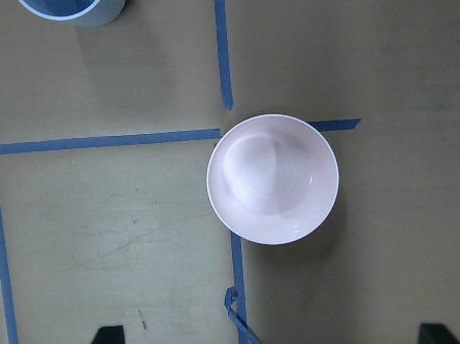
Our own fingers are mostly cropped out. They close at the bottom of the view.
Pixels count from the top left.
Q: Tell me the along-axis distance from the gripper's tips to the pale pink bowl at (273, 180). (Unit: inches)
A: 12.4 inches
